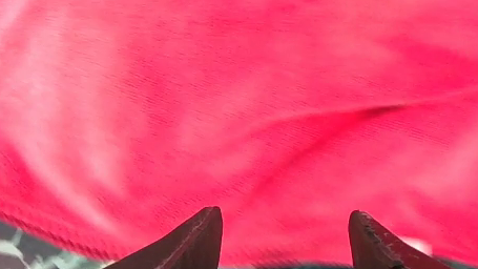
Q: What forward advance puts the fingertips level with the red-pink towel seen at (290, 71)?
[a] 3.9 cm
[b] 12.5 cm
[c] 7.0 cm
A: c
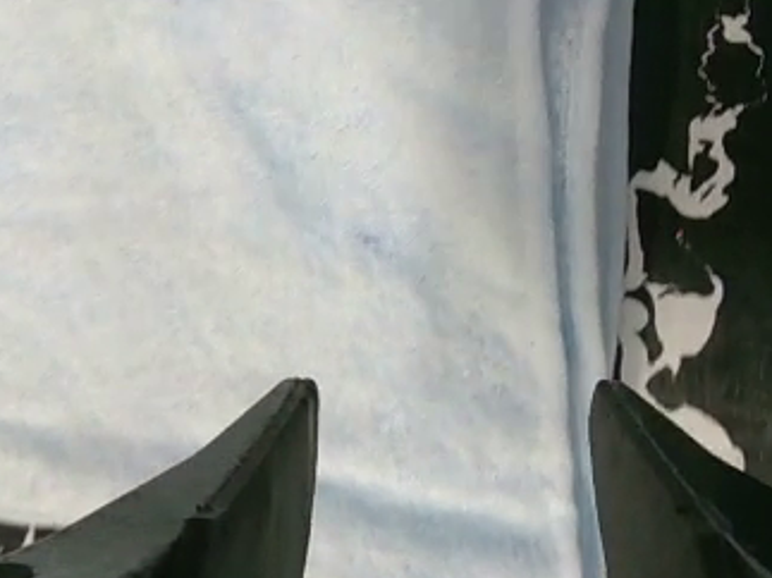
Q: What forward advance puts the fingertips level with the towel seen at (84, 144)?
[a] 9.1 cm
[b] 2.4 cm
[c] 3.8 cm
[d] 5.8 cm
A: a
